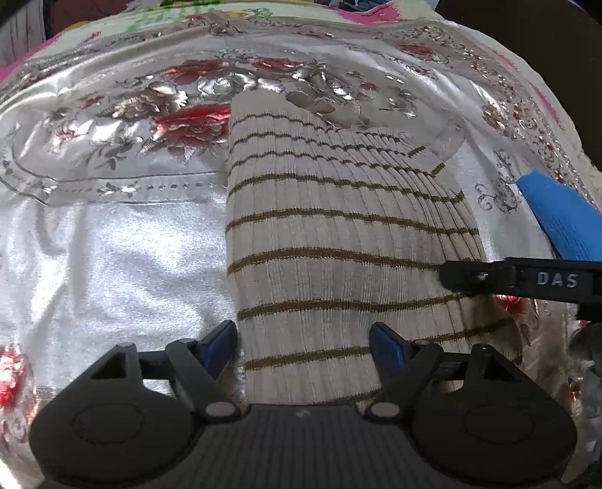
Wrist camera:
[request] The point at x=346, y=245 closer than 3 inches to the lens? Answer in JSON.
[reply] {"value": false}
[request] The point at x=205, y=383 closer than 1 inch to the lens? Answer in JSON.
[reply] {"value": false}
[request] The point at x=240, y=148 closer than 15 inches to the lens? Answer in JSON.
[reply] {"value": true}
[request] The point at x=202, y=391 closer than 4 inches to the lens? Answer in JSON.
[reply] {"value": true}
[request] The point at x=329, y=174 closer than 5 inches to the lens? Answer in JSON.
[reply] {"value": false}
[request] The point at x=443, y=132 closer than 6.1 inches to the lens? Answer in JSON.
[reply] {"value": false}
